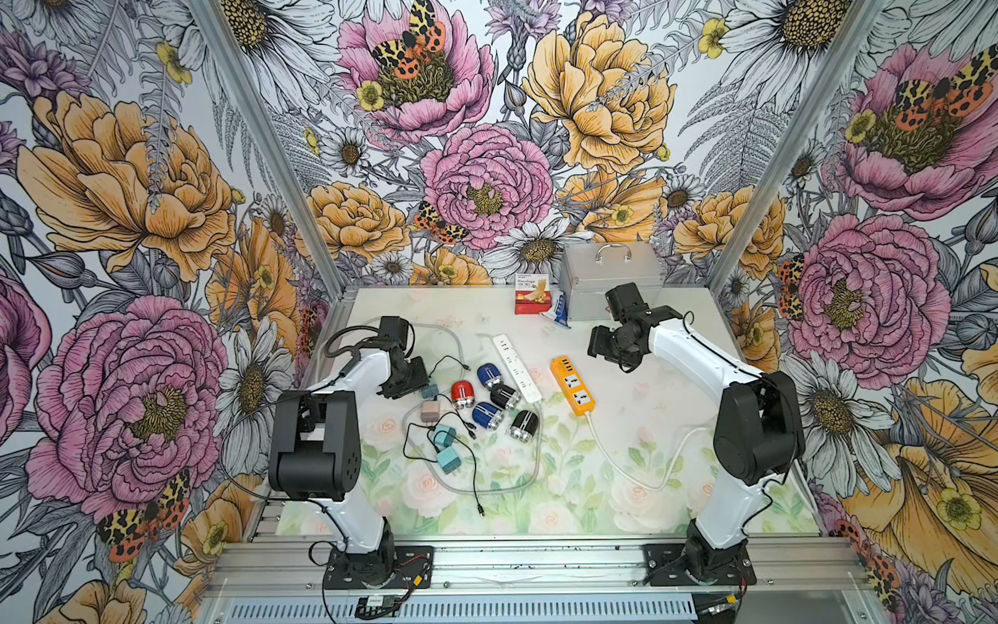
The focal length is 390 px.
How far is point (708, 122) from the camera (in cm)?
89.5
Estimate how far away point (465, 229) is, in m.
1.113
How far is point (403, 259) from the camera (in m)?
1.196
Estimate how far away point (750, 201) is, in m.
1.046
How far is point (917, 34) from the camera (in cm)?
64.9
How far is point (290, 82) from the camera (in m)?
0.824
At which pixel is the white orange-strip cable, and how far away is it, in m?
(591, 427), 0.935 m
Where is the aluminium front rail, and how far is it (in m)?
(546, 566), 0.781 m
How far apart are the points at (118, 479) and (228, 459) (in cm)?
23.1
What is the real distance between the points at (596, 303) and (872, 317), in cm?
57.3
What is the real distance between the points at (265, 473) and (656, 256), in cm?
117.6
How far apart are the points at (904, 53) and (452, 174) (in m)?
0.874
